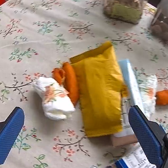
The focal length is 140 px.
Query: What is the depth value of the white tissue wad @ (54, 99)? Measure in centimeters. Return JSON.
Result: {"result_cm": 16.8}
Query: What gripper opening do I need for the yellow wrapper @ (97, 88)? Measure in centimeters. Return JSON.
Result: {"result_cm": 6.8}
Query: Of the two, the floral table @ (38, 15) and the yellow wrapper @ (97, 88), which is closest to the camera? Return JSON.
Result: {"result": "yellow wrapper"}
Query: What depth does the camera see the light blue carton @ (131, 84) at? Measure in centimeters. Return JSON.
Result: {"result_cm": 17.6}
